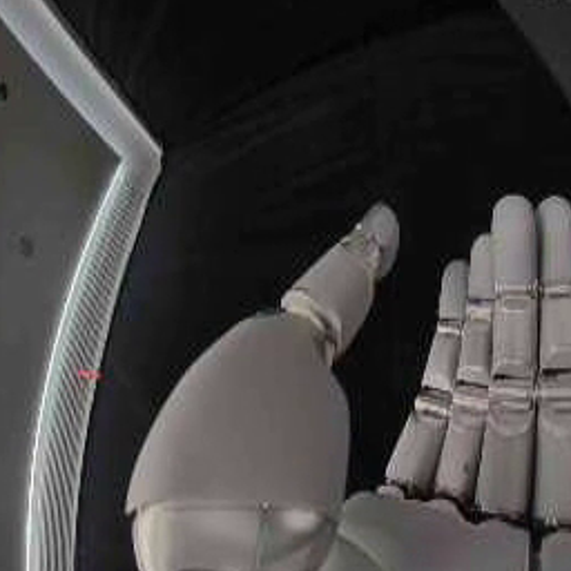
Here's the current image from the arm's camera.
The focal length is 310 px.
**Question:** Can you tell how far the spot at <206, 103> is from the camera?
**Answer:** The range from the camera to the spot at <206, 103> is 1.45 meters.

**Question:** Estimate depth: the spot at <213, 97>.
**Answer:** The spot at <213, 97> sits 1.43 meters from the camera.

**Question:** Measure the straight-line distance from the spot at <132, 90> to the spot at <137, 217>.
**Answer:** From the spot at <132, 90> to the spot at <137, 217> it is 0.52 meters.

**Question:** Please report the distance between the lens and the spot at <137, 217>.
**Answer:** The distance between the lens and the spot at <137, 217> is 1.42 meters.

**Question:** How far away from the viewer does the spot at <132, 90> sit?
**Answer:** In camera coordinates, the spot at <132, 90> has a depth of 1.38 meters.

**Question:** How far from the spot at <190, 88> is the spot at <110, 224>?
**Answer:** The straight-line distance between the spot at <110, 224> and the spot at <190, 88> is 0.62 meters.

